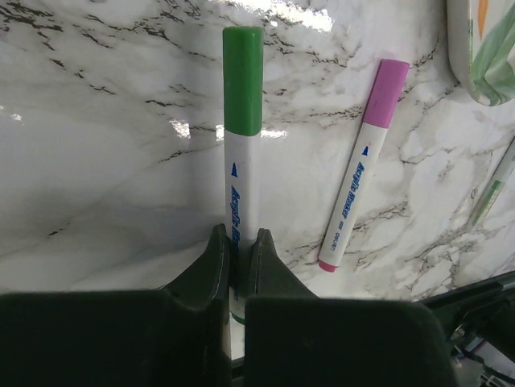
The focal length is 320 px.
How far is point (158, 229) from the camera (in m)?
0.135
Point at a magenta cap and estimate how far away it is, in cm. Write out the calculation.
Location: (392, 72)
Edges: (373, 88), (398, 96)
Size in the image = √((398 − 373)² + (96 − 88)²) = 26 px
Physical size ≈ 1.2 cm
Depth = focal length × physical size / size in the image = 320 × 1.2 / 26 = 14.8 cm
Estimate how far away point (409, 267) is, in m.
0.269
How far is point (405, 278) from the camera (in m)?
0.277
